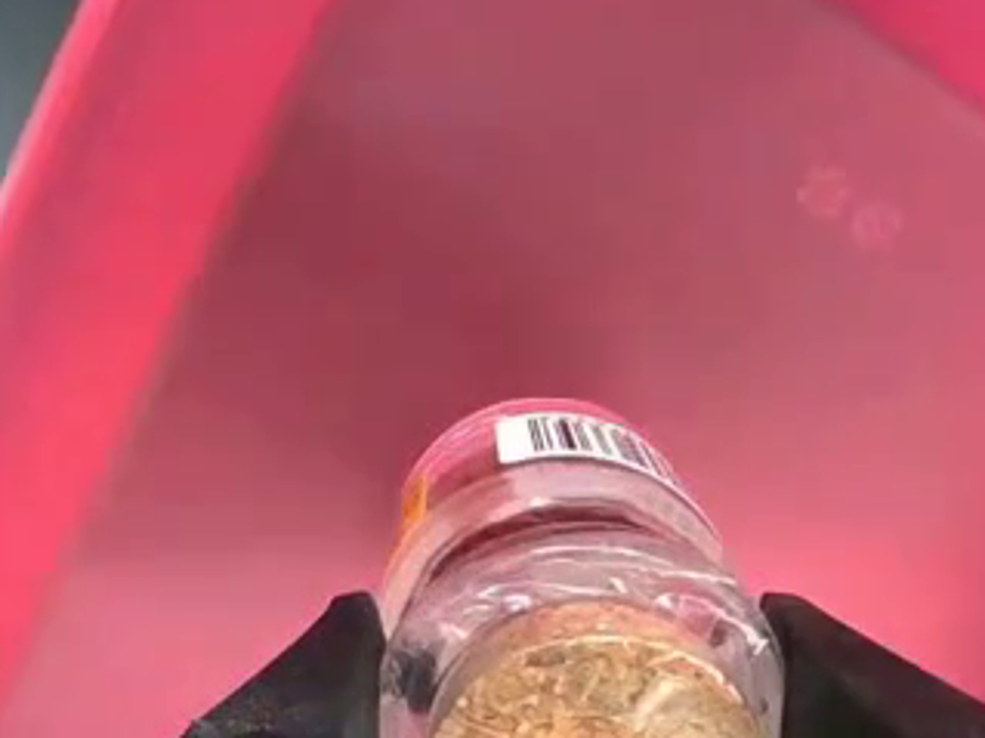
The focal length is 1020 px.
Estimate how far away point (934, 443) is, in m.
0.162
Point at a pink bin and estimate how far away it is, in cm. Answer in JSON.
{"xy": [977, 217], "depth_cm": 15.2}
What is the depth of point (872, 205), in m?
0.150
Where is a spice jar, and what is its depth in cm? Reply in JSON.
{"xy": [578, 665], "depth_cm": 8.5}
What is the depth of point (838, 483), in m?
0.163
